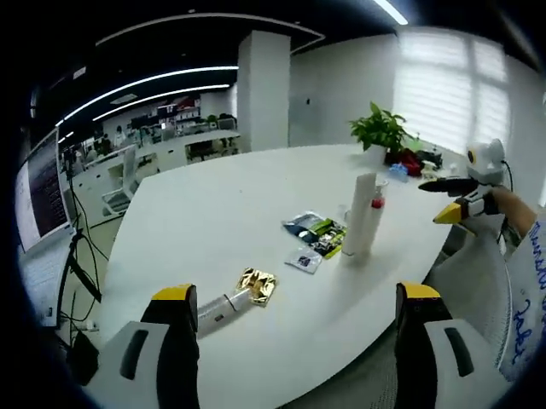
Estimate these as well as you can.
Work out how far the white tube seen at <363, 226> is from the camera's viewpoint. 11.6 in
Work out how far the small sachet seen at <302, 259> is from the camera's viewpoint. 13.9 in
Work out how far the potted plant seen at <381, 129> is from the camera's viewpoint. 35.1 in
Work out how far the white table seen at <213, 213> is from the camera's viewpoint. 19.6 in
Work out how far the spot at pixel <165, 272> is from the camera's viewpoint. 11.7 in
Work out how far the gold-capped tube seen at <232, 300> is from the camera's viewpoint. 9.5 in
